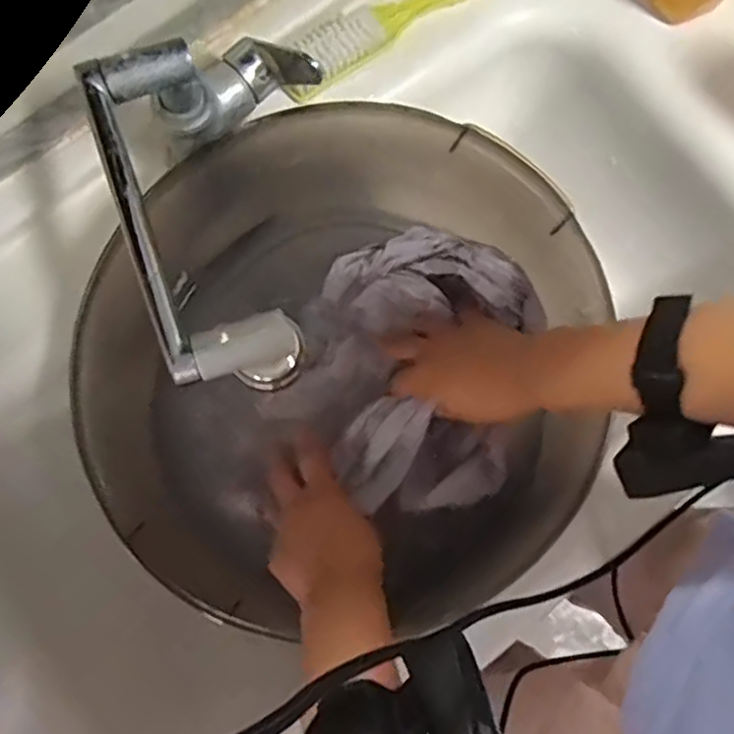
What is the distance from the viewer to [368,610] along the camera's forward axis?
42.8 cm

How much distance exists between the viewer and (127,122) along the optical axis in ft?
1.724

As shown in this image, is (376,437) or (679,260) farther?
(679,260)

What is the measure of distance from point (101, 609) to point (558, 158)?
56.3 centimetres

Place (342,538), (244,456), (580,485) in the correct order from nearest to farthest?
(342,538), (580,485), (244,456)

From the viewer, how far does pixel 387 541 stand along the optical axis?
528 mm

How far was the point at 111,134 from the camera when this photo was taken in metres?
0.393

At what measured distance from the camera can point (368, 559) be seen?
452mm

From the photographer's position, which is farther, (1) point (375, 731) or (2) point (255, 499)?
(2) point (255, 499)

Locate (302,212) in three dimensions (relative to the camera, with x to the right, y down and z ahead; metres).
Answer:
(-0.053, -0.128, 0.569)

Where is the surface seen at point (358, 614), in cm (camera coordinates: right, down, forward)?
(-0.5, 15.2, 42.3)

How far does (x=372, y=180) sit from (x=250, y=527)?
0.937 feet

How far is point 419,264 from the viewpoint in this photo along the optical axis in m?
0.560

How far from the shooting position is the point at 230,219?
0.543 meters

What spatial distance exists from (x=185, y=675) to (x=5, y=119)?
47.8cm

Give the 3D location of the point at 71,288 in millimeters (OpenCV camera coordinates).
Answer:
(-242, -64, 564)

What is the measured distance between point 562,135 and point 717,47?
138mm

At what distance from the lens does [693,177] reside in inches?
22.55

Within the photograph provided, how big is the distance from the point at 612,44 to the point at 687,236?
6.75 inches

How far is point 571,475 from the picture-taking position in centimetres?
51.6

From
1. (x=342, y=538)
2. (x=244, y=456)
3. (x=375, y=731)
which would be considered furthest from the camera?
(x=244, y=456)

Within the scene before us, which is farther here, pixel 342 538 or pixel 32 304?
pixel 32 304

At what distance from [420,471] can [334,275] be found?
176 mm
